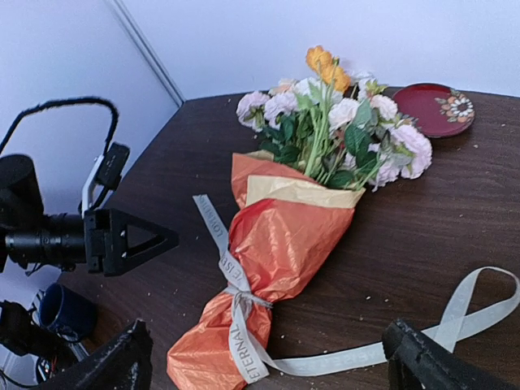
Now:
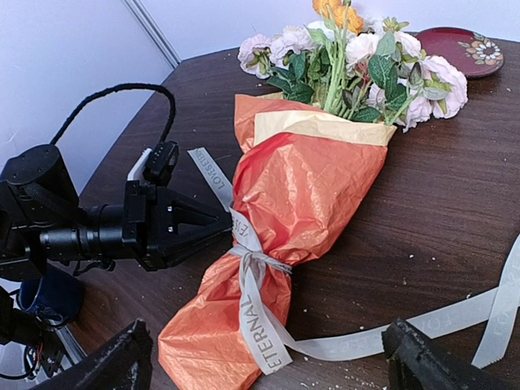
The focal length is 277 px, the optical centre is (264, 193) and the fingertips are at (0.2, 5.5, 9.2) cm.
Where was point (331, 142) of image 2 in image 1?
[307, 207]
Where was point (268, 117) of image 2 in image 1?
[258, 180]
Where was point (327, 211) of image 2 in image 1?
[300, 263]
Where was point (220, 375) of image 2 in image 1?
[215, 383]
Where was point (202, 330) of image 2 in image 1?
[202, 349]
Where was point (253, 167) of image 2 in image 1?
[244, 223]
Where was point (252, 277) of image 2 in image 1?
[240, 311]
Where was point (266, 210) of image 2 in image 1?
[254, 260]
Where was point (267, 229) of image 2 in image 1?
[254, 274]
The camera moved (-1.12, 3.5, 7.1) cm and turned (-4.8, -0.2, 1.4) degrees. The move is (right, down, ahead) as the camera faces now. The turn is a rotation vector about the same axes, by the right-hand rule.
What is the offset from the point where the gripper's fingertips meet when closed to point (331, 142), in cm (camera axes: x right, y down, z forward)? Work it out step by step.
Same point in image 1: (307, 207)
Lens distortion: small
Corrected for the turn = (307, 207) rotated by (4.8, 0.2, -1.4) degrees = (308, 183)
Parallax in y = 183 − 142 = 41 px
Pixels from centre = 183 − 193 = -10 px
Depth = (focal length × move down − pixels from centre × move ahead) ÷ parallax = (277 × 3.5 − (-10) × 7.1) ÷ 41 = (969.5 − (-71)) ÷ 41 = 1040.5 ÷ 41 = 25.4 cm
Right of the camera ≈ 6.4 cm
Down from the camera ≈ -4.8 cm
Offset = (right, down, depth) − fingertips = (6.4, -4.8, 25.4) − (0.2, 5.5, 9.2) = (6.2, -10.3, 16.2) cm
Would the fingertips close on that exact spot? no
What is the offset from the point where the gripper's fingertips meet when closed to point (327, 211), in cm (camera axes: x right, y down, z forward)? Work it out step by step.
Same point in image 1: (300, 263)
Lens distortion: too large to triangulate
Depth ≈ 22.2 cm
Right of the camera ≈ 5.2 cm
Down from the camera ≈ 1.5 cm
Offset = (right, down, depth) − fingertips = (5.2, 1.5, 22.2) − (0.2, 5.5, 9.2) = (5.0, -4.0, 13.0) cm
Would the fingertips close on that exact spot? no
